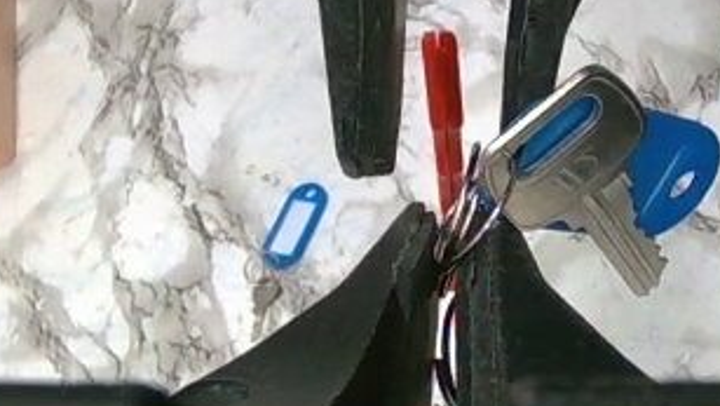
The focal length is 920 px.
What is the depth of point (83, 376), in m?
0.446
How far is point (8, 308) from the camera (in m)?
0.480
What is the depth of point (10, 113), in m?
0.556
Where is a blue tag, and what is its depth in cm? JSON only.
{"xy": [289, 235], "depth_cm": 46.4}
